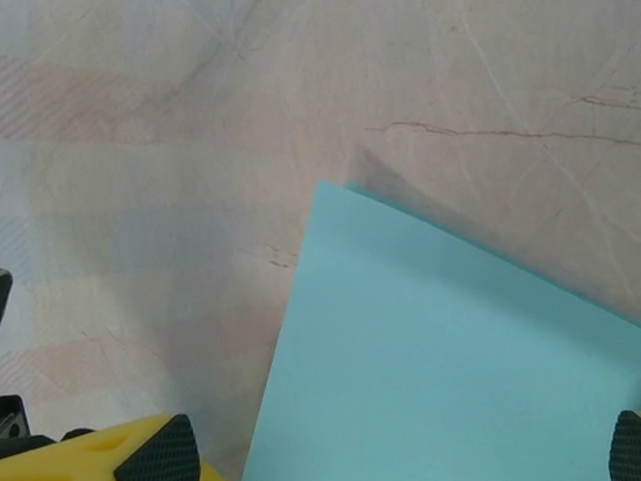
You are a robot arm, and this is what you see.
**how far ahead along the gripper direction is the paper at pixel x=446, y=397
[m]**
Looks like 0.024 m.

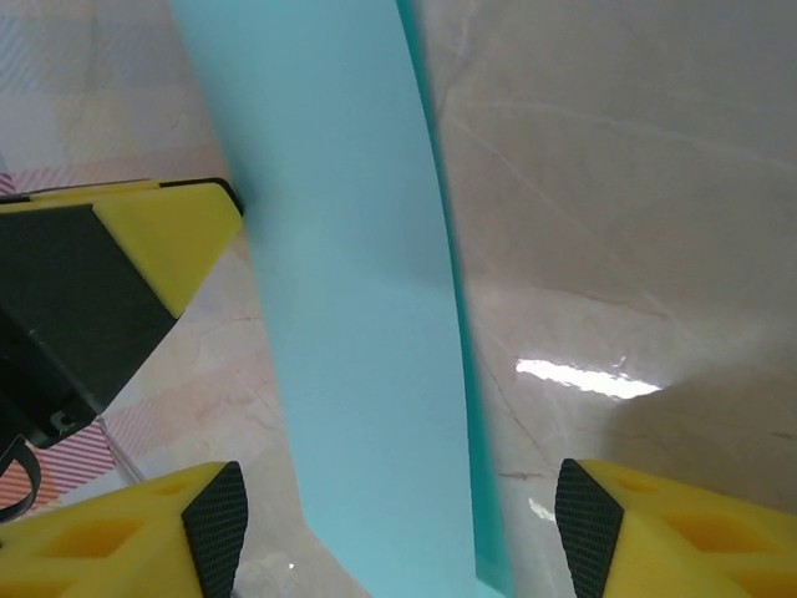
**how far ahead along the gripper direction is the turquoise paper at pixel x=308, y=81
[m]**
Looks like 0.067 m.

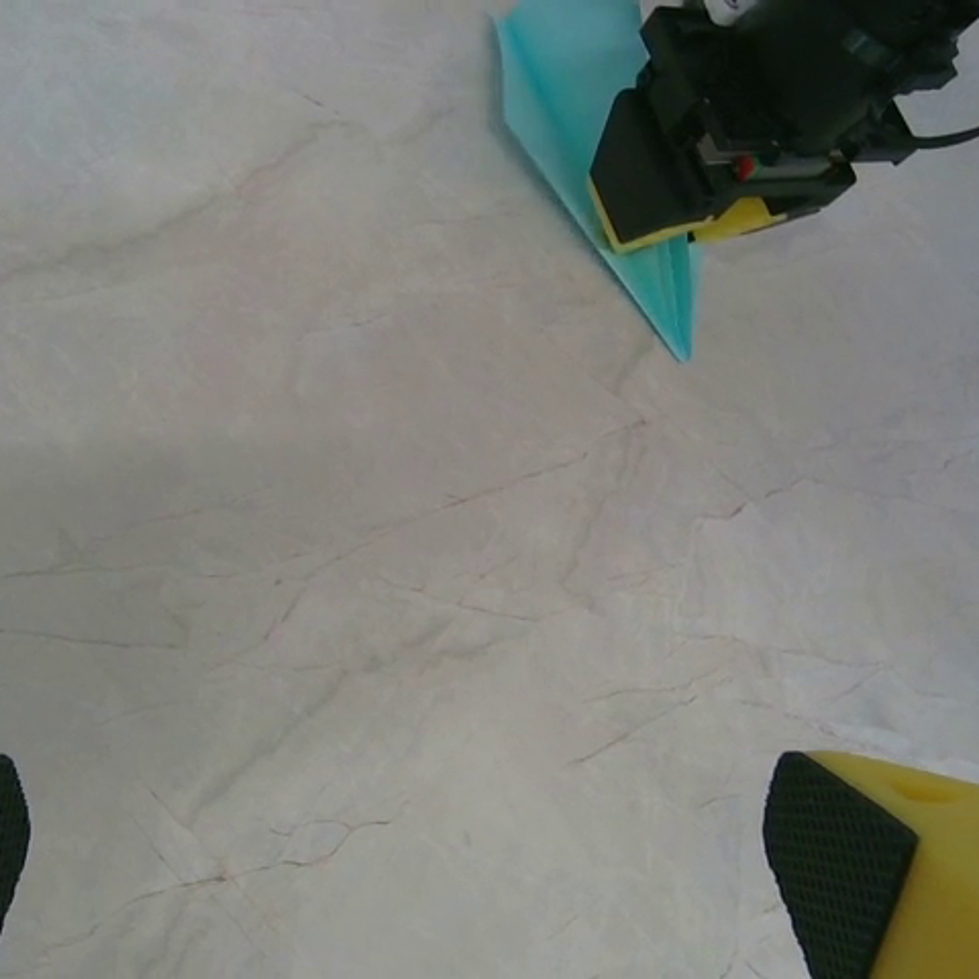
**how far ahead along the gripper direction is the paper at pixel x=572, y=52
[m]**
Looks like 0.388 m.

